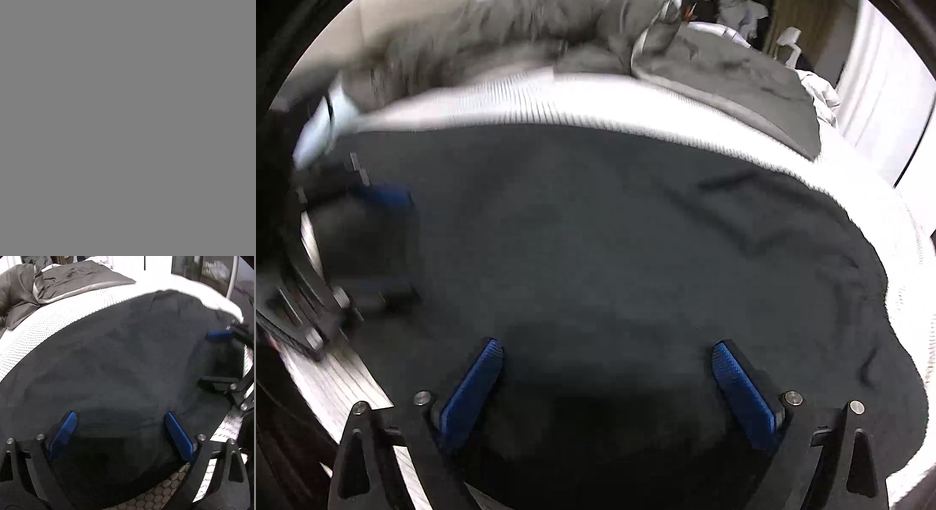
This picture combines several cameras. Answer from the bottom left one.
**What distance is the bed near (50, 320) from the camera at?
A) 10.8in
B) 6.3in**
A

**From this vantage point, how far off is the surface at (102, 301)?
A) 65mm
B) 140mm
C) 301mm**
C

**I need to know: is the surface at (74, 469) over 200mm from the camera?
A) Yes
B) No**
B

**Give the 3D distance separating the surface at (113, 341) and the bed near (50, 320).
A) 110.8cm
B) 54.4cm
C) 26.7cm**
C

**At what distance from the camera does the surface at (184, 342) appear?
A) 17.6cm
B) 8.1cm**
A

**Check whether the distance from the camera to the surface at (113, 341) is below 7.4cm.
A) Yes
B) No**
B

